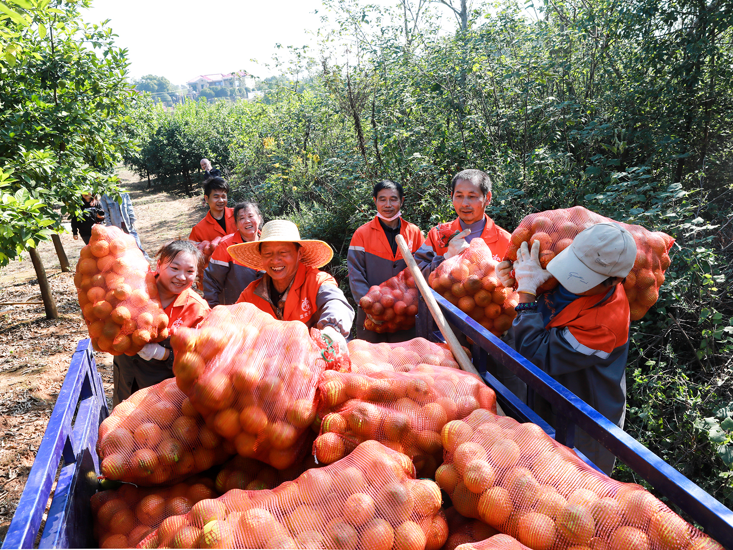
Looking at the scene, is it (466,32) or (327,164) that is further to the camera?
(327,164)

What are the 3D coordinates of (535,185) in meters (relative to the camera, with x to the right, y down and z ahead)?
(1.97, -1.04, 5.41)

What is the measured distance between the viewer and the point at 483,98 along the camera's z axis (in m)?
6.57

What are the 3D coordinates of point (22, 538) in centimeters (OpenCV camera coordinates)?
(-86, 66, 121)

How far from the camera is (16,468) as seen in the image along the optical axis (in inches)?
150

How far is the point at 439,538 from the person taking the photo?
4.46 ft

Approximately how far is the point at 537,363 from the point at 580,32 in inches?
205

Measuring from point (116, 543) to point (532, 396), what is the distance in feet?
5.62

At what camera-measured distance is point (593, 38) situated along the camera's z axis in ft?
18.3

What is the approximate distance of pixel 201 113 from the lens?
23.1 meters

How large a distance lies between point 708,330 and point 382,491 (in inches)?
119

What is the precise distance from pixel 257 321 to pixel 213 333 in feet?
0.68

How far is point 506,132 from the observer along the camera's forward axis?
636 cm

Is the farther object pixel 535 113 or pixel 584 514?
pixel 535 113

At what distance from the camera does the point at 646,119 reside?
5.04 m

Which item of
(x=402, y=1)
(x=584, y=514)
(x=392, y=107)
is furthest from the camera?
(x=402, y=1)

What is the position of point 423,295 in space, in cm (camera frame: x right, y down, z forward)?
(34, 12, 277)

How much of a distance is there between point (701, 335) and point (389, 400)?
124 inches

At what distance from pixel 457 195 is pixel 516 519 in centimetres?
244

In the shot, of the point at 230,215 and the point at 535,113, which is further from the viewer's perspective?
the point at 535,113

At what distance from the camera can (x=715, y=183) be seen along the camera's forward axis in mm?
4696

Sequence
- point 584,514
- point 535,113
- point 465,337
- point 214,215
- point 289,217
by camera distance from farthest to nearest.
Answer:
point 289,217
point 535,113
point 214,215
point 465,337
point 584,514

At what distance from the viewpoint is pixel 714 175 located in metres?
4.70
